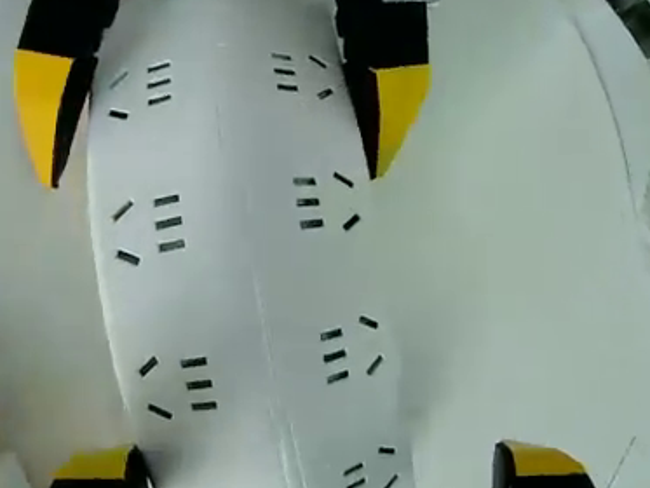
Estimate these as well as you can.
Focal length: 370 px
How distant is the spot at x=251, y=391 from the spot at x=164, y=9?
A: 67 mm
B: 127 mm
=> B
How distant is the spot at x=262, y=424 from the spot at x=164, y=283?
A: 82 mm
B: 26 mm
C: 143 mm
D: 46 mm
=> D
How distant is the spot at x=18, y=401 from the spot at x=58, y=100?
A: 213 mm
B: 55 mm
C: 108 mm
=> C
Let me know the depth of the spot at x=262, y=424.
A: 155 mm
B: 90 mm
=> B
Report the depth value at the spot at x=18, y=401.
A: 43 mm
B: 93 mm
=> B
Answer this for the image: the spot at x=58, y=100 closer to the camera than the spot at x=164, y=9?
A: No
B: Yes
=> B
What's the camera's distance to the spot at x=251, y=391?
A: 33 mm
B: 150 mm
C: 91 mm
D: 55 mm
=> C
